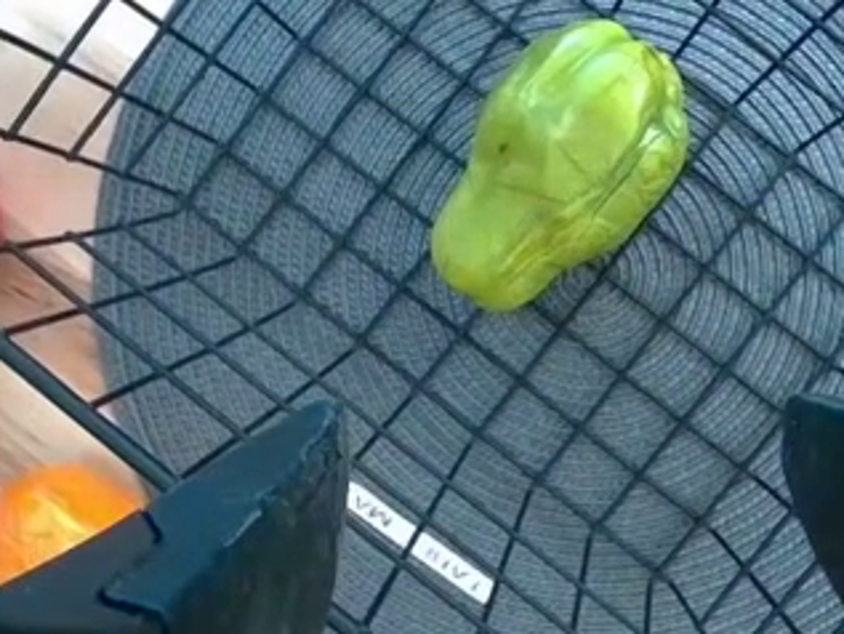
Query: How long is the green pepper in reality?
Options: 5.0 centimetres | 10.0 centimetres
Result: 10.0 centimetres
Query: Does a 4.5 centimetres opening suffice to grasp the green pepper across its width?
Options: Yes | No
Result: No
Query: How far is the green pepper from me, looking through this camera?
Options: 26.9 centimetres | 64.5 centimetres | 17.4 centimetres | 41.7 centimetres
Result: 26.9 centimetres
